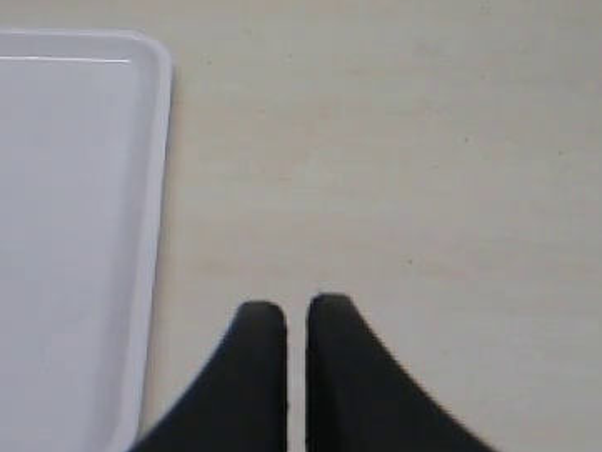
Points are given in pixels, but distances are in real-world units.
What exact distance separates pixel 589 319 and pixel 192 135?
0.653 feet

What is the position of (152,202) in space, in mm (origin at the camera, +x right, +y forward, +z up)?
(-65, 358, 10)

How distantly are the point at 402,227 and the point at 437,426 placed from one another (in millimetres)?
296

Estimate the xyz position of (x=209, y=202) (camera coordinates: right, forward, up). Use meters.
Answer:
(-0.042, 0.376, 0.011)

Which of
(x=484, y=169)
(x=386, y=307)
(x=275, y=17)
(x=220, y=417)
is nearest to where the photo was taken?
(x=220, y=417)

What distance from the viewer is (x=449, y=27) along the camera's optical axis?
487 mm

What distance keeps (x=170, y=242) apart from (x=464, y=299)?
0.127 meters

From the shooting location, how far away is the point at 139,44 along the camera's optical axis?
1.423 feet

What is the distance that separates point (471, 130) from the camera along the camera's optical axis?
0.424 m

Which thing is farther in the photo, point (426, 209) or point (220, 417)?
point (426, 209)

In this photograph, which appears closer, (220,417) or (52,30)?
(220,417)

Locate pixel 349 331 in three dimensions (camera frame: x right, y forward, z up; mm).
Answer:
(6, 104, -13)

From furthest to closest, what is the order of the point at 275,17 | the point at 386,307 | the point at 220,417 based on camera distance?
the point at 275,17
the point at 386,307
the point at 220,417

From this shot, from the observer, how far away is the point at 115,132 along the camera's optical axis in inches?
15.78

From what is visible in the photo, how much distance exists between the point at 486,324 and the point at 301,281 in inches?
3.03

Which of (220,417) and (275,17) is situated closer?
(220,417)

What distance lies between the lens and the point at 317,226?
14.60 inches

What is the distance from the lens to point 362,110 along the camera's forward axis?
0.428 m

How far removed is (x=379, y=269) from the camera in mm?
358

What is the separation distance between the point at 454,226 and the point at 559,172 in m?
0.069

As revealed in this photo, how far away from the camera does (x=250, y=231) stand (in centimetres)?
36.6

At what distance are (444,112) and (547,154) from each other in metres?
0.056

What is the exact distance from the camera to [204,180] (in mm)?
385
